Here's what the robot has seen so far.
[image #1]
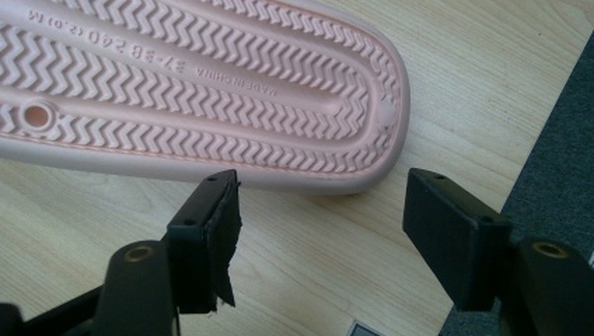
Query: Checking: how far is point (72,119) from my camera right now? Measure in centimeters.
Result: 11.8 centimetres.
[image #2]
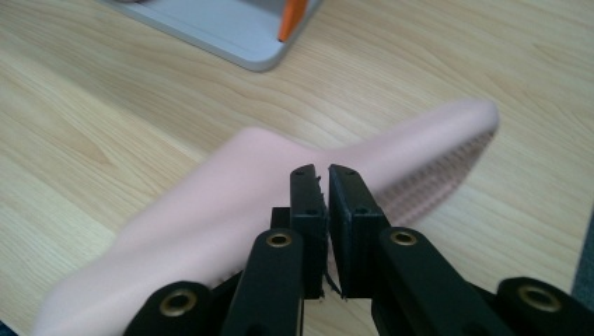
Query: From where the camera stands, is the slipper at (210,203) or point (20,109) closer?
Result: The slipper at (210,203).
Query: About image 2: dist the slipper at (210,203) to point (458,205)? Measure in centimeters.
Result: 18.4 centimetres.
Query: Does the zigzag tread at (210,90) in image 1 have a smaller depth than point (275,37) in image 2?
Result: Yep.
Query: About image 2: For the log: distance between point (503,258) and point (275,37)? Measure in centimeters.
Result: 24.9 centimetres.
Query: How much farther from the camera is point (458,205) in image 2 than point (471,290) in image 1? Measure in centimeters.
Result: 15.4 centimetres.
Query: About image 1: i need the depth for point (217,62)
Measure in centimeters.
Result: 13.5 centimetres.
